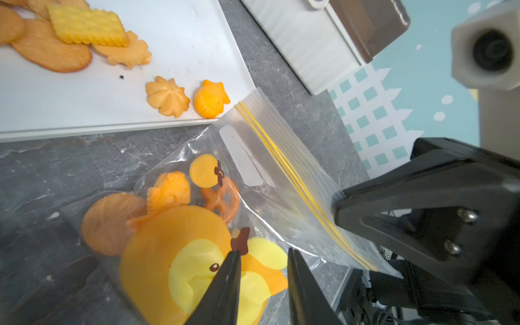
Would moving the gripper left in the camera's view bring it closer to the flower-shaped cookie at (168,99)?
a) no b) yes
b
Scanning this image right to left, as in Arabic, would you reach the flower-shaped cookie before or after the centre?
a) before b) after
b
